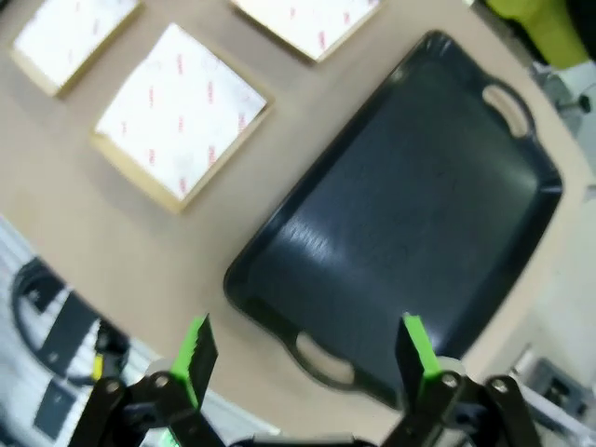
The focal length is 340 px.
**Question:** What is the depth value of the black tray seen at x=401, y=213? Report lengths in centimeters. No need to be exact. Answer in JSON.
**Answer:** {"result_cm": 35}

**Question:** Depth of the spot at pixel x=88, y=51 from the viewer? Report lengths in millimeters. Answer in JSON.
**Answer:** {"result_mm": 286}

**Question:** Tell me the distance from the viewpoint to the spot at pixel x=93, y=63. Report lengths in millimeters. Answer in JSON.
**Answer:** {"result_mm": 291}

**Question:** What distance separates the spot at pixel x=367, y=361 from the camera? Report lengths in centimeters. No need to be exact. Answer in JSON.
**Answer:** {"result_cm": 36}

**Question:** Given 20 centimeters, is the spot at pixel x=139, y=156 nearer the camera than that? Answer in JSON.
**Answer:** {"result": false}

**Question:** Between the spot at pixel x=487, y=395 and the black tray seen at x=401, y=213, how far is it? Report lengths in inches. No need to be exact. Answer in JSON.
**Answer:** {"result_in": 11}

